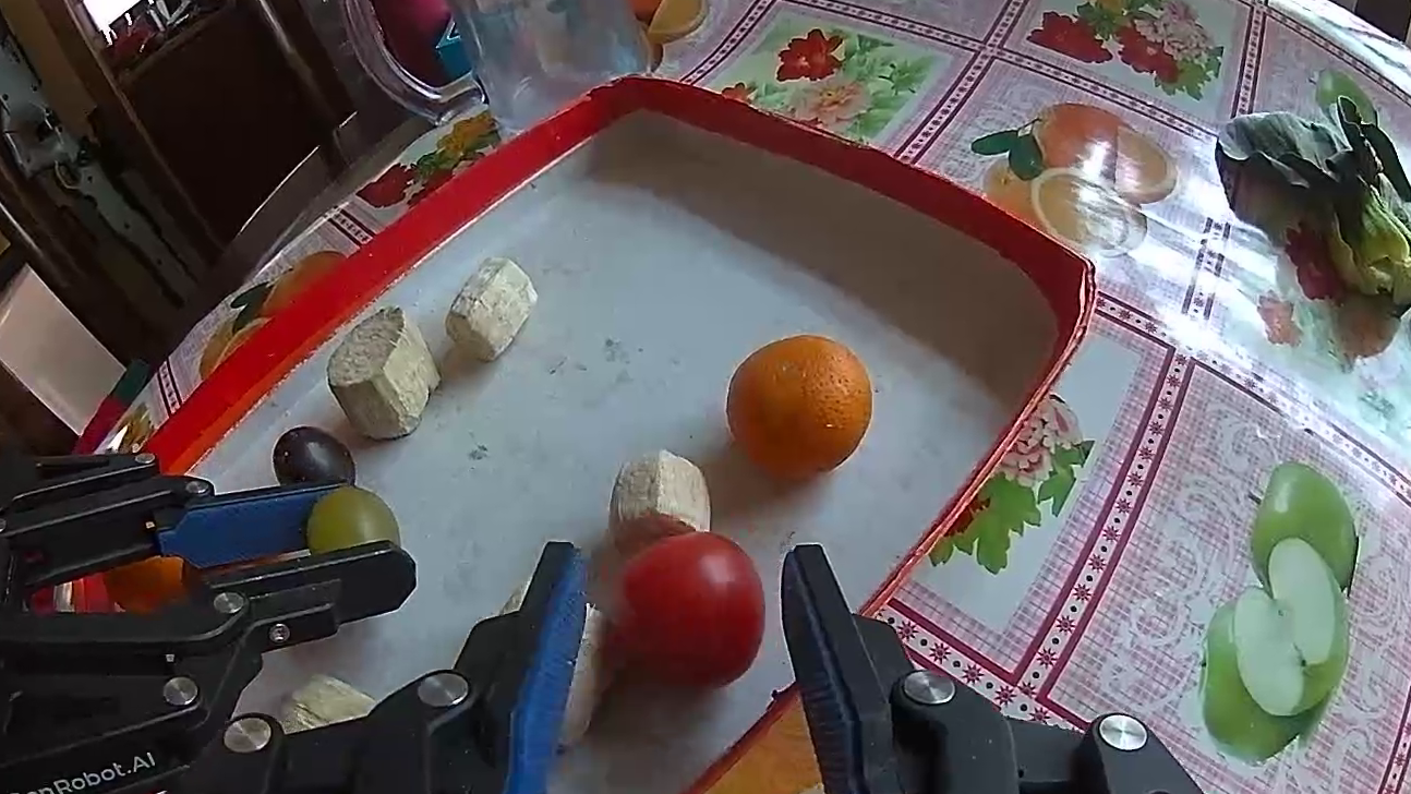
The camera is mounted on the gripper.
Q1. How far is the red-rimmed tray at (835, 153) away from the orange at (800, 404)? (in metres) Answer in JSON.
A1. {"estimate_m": 0.102}

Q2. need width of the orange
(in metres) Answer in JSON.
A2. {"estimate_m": 0.036}

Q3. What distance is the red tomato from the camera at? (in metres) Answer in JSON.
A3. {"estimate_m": 0.122}

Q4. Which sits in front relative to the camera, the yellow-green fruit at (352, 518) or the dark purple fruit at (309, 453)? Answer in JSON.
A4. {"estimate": "yellow-green fruit"}

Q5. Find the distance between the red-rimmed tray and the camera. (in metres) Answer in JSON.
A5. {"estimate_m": 0.206}

